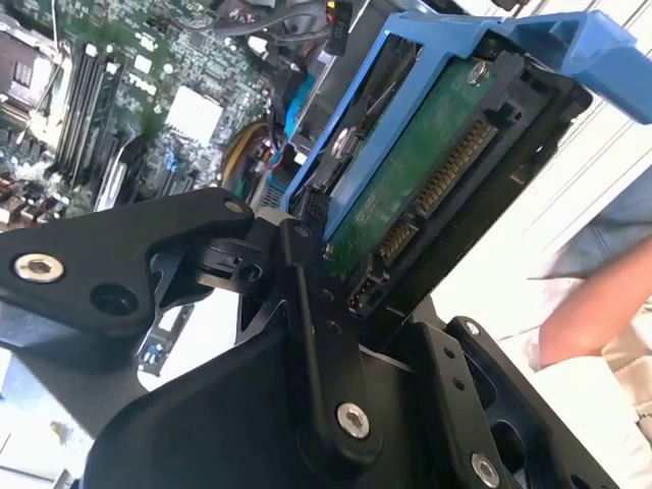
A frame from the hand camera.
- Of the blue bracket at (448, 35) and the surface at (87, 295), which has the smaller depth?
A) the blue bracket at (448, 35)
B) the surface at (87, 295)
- B) the surface at (87, 295)
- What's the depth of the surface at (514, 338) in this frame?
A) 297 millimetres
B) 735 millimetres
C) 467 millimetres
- B) 735 millimetres
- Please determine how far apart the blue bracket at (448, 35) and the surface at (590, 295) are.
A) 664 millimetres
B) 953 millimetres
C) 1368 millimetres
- A) 664 millimetres
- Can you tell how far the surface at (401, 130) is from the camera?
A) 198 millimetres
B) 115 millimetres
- B) 115 millimetres
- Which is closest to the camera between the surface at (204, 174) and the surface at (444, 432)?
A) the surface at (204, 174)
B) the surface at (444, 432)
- B) the surface at (444, 432)
